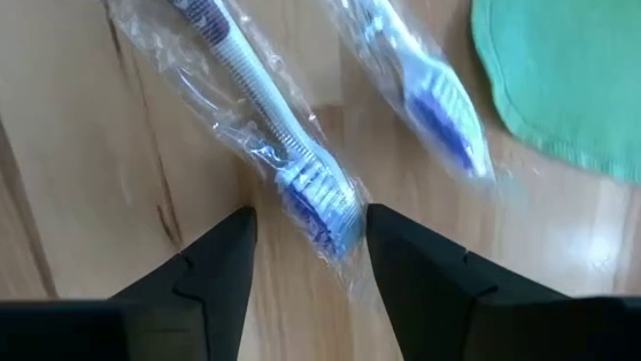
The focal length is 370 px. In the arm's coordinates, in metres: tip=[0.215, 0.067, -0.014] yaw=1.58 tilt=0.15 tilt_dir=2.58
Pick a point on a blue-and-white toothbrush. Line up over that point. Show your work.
Blue-and-white toothbrush: pixel (435, 102)
Going straight down, the gripper lands at: (317, 217)
Error right in the picture ≈ 0.025 m
Error up in the picture ≈ 0.035 m
Picture right, in the arm's axes = (cos(yaw), sin(yaw)) = (cos(1.58), sin(1.58)) = (-0.009, 1.000)
Picture up, in the arm's axes = (-sin(yaw), cos(yaw)) = (-1.000, -0.009)
Move = error right × picture right + error up × picture up = 0.025 × (-0.009, 1.000) + 0.035 × (-1.000, -0.009) = (-0.035, 0.025) m
Goal = tip + move = (0.215, 0.067) + (-0.035, 0.025) = (0.180, 0.092) m
Length of the move = √((-0.035)² + 0.025²) = 0.043 m
Lined up before the move (within 0.02 m)? 0.043 ≥ 0.02, so no
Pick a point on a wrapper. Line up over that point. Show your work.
Wrapper: pixel (179, 17)
Going straight down, the gripper lands at: (317, 217)
Error right in the picture ≈ -0.035 m
Error up in the picture ≈ 0.053 m
Picture right, in the arm's axes = (cos(yaw), sin(yaw)) = (cos(1.58), sin(1.58)) = (-0.009, 1.000)
Picture up, in the arm's axes = (-sin(yaw), cos(yaw)) = (-1.000, -0.009)
Move = error right × picture right + error up × picture up = -0.035 × (-0.009, 1.000) + 0.053 × (-1.000, -0.009) = (-0.053, -0.035) m
Goal = tip + move = (0.215, 0.067) + (-0.053, -0.035) = (0.162, 0.032) m
Length of the move = √((-0.053)² + (-0.035)²) = 0.064 m
Lined up before the move (within 0.02 m)? 0.064 ≥ 0.02, so no
